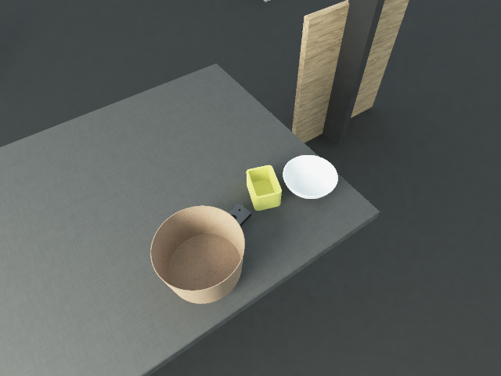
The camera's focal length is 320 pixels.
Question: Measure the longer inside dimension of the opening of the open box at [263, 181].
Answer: 7.7cm.

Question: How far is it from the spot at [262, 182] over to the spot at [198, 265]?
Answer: 25.5cm.

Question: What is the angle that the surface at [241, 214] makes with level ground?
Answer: 1°.

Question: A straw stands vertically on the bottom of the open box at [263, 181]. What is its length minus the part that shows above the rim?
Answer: 4.6cm.

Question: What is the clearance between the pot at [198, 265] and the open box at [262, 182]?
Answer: 9.3cm.

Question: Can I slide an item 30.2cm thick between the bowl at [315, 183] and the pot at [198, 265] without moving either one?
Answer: No.

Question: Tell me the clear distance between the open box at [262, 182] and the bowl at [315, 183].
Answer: 1.7cm.

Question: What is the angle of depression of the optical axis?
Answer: 53°.

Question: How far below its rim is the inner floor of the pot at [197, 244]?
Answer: 9.6cm.

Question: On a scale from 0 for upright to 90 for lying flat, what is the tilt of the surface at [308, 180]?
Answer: 90°.

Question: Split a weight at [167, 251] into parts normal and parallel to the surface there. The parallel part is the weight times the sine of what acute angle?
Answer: 84°.

